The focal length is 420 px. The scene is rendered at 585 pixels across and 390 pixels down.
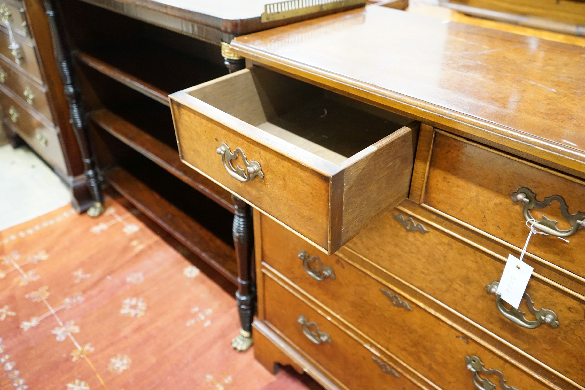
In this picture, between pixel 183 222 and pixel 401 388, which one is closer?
pixel 401 388

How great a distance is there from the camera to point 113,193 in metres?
1.81

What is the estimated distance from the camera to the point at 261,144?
0.56m

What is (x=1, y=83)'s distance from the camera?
1.76 m

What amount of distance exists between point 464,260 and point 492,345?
140 mm

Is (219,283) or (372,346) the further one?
(219,283)

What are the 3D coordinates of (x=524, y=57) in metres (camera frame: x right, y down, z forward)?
(0.38, -0.23, 0.69)

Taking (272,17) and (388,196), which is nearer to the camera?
(388,196)

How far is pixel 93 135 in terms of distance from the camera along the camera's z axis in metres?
1.57

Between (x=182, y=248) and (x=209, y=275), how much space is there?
18 centimetres

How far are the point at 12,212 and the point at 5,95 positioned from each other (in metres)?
0.51

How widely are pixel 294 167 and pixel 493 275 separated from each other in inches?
12.6

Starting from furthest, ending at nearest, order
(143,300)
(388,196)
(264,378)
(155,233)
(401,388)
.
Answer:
(155,233) > (143,300) > (264,378) > (401,388) > (388,196)

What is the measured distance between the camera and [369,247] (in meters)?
0.74

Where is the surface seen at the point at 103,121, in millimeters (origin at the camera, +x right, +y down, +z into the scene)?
(-659, -257, 1477)

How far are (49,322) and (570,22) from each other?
1543 millimetres

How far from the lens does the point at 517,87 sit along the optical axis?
22.9 inches

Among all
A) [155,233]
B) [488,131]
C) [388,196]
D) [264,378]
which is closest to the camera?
[488,131]

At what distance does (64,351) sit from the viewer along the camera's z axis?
1.18m

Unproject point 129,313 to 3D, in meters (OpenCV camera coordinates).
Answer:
(-0.50, 0.36, 1.29)

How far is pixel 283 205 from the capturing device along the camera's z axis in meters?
0.59

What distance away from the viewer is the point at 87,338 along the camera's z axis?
1214mm

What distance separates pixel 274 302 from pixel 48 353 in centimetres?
68
